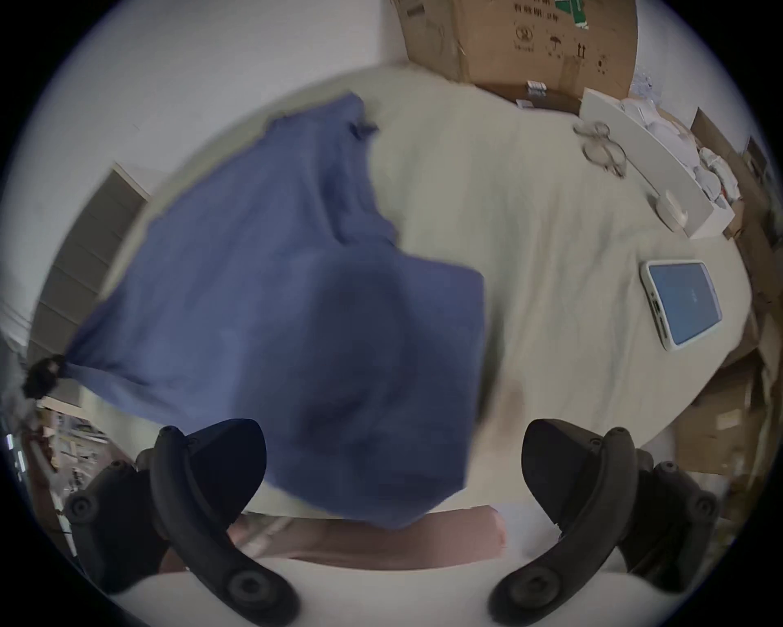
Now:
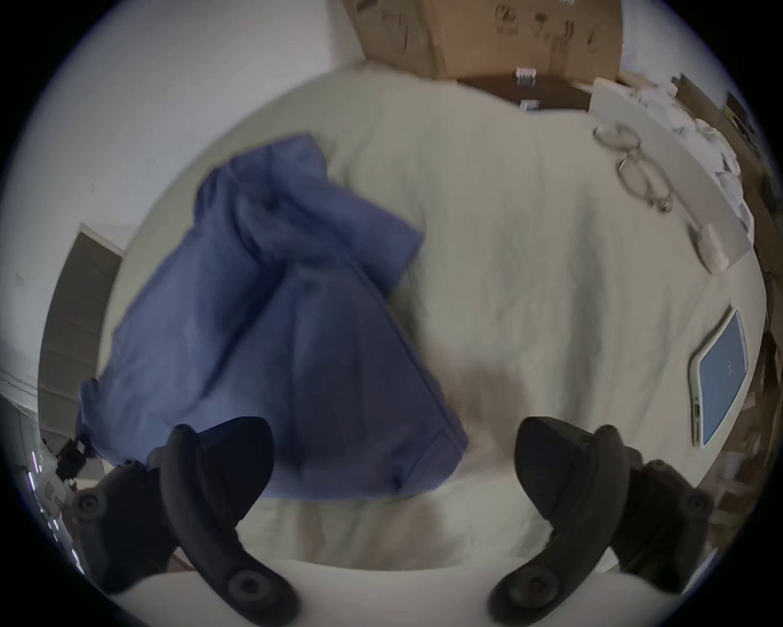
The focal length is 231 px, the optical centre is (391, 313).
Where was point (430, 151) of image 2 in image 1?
[428, 123]
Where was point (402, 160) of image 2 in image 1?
[407, 126]
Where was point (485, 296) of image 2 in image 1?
[442, 189]
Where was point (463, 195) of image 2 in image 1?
[442, 144]
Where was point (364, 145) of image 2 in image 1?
[383, 117]
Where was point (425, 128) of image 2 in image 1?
[430, 110]
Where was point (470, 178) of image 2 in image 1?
[450, 137]
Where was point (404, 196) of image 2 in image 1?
[402, 143]
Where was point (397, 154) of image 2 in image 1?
[405, 123]
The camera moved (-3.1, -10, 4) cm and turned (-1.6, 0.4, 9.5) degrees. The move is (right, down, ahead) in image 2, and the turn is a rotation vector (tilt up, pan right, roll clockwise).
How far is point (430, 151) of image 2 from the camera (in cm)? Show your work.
In image 1: (428, 123)
Lens distortion: too large to triangulate
Estimated depth ≈ 17.3 cm
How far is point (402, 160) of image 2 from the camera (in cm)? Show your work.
In image 1: (407, 126)
Lens distortion: too large to triangulate
Estimated depth ≈ 17.5 cm
